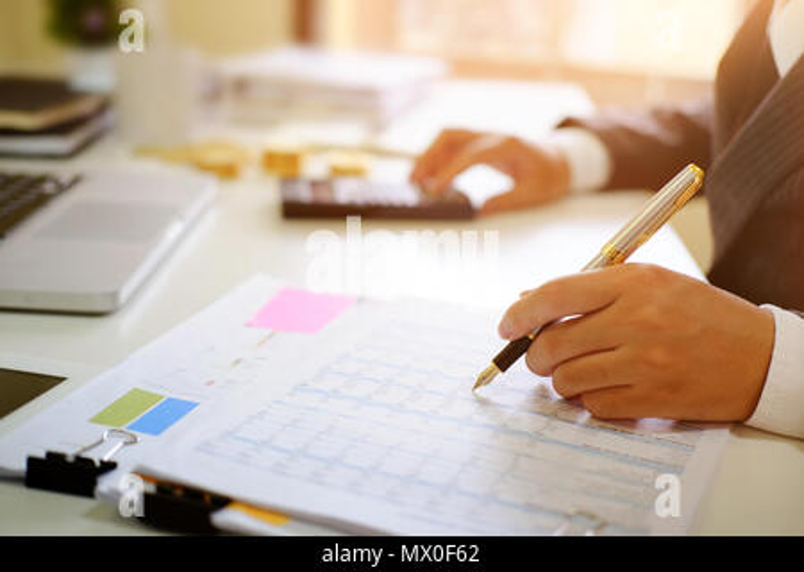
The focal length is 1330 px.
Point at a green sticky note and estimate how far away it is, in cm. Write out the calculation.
Position in the image: (127, 408)
Endpoints: (93, 422), (163, 395)
Span in pixels = sqrt((163 - 93)^2 + (422 - 395)^2) = 75 px
True span ≈ 3.2 cm
Distance = focal length * true span / span in pixels = 1330 * 3.2 / 75 = 56.7 cm
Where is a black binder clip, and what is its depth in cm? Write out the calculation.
Position in the image: (75, 467)
Endpoints: (25, 485), (136, 442)
Span in pixels = sqrt((136 - 25)^2 + (485 - 442)^2) = 119 px
True span ≈ 4.6 cm
Distance = focal length * true span / span in pixels = 1330 * 4.6 / 119 = 51.4 cm
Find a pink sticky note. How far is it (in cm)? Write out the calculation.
Position in the image: (301, 311)
Endpoints: (249, 320), (352, 302)
Span in pixels = sqrt((352 - 249)^2 + (320 - 302)^2) = 105 px
True span ≈ 5.4 cm
Distance = focal length * true span / span in pixels = 1330 * 5.4 / 105 = 68.4 cm
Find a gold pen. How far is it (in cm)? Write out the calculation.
Position in the image: (615, 252)
Endpoints: (472, 390), (701, 168)
Span in pixels = sqrt((701 - 472)^2 + (390 - 168)^2) = 319 px
True span ≈ 14.7 cm
Distance = focal length * true span / span in pixels = 1330 * 14.7 / 319 = 61.3 cm
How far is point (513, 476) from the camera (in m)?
0.531
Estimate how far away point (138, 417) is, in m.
0.568
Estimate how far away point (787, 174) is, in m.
0.699
